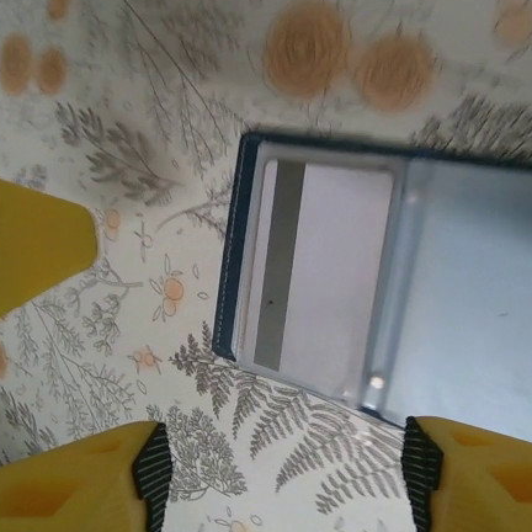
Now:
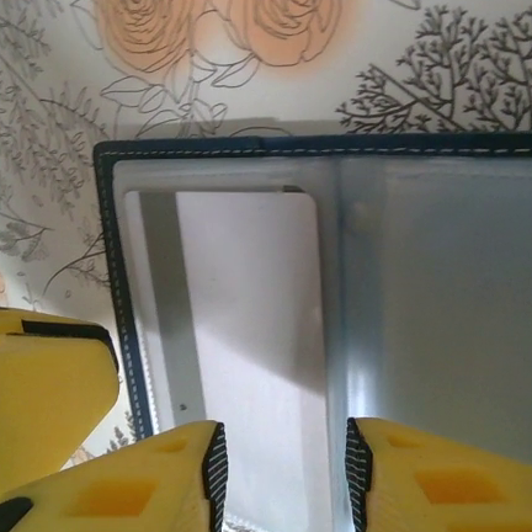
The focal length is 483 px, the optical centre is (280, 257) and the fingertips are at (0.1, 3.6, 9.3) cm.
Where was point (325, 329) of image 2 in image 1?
[382, 252]
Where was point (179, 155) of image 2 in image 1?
[308, 144]
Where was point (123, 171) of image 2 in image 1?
[266, 148]
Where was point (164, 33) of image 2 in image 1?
[309, 77]
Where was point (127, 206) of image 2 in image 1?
[266, 169]
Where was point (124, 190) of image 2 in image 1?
[266, 158]
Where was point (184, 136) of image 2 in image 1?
[309, 136]
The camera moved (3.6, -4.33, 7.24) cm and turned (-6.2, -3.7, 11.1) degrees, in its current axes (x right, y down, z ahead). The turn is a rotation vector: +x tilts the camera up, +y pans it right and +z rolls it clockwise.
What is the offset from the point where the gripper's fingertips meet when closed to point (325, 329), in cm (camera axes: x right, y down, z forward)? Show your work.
In image 1: (382, 252)
Lens distortion: small
With the camera's turn undone = (382, 252) rotated by (6.2, 3.7, -11.1) degrees = (408, 176)
Disparity in y = 176 - 329 = -153 px
Pixels from centre = 176 - 257 = -81 px
Depth = (focal length * move down - pixels from centre * move ahead) / disparity = (483 * (-4.33) - (-81) * 7.24) / (-153) = (-2091.39 - (-586.44)) / (-153) = -1504.95 / (-153) = 9.8 cm
Right of the camera = (x - centre x) * depth / focal length = (325 - 280) * 9.8 / 483 = 0.9 cm
Down from the camera = (y - centre y) * depth / focal length = (329 - 257) * 9.8 / 483 = 1.5 cm
From the fingertips = (right, down, depth) - fingertips = (0.9, 1.5, 9.8) - (0.1, 3.6, 9.3) = (0.8, -2.1, 0.5) cm
Between the fingers? maybe
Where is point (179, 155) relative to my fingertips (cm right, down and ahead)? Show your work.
In image 1: (308, 144)
Lens distortion: small
With the camera's turn undone = (308, 144) rotated by (6.2, 3.7, -11.1) degrees = (312, 80)
Disparity in x = 312 - 179 = 133 px
Pixels from centre = 312 - 280 = 32 px
Depth = (focal length * move right - pixels from centre * move ahead) / disparity = (483 * 3.6 - 32 * 7.24) / 133 = (1738.8 - 231.68) / 133 = 1507.12 / 133 = 11.3 cm
Right of the camera = (x - centre x) * depth / focal length = (179 - 280) * 11.3 / 483 = -2.4 cm
Down from the camera = (y - centre y) * depth / focal length = (155 - 257) * 11.3 / 483 = -2.4 cm
From the fingertips = (right, down, depth) - fingertips = (-2.4, -2.4, 11.3) - (0.1, 3.6, 9.3) = (-2.5, -6.0, 2.0) cm
Between the fingers? no
